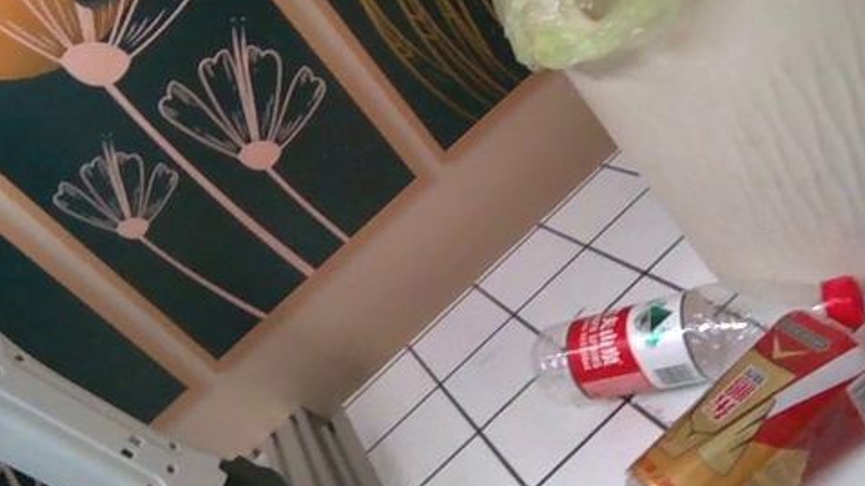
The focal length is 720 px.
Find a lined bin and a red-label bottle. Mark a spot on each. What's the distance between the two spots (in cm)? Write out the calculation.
Lined bin: at (827, 86), depth ≈ 37.2 cm
Red-label bottle: at (637, 347), depth ≈ 48.3 cm
Gap in the image plane ≈ 16.0 cm
Depth gap = 48.3 − 37.2 = 11.1 cm
Straight-line distance = √(gap in the image plane² + depth gap²) = √(16.0² + 11.1²) = 19.5 cm
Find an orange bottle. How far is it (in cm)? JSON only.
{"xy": [755, 448], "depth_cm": 37.5}
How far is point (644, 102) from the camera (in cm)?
41.2
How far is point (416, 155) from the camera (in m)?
0.814
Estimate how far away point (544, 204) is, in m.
0.880
